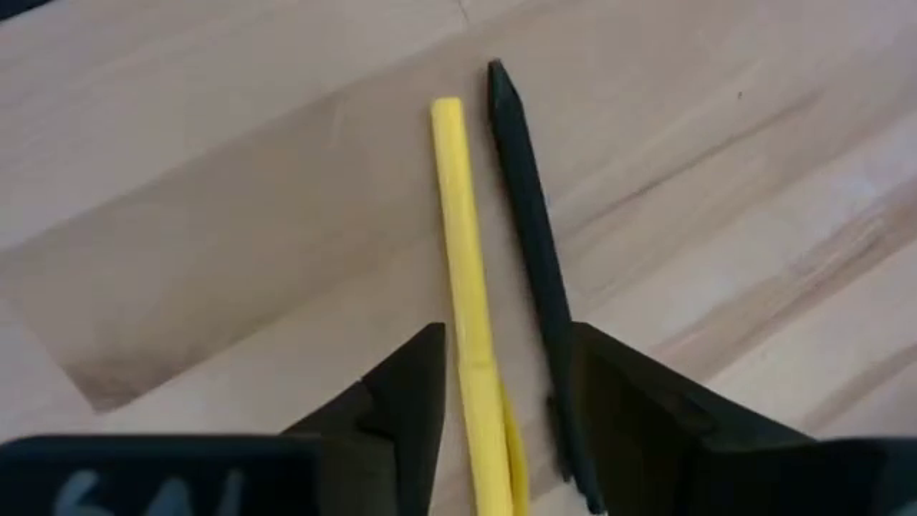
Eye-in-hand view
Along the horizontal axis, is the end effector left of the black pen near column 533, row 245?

Yes.

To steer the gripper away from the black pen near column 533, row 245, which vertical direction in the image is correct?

Down.

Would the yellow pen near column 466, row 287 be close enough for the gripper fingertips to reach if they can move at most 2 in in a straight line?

Yes.

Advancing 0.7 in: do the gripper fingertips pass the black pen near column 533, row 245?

No.

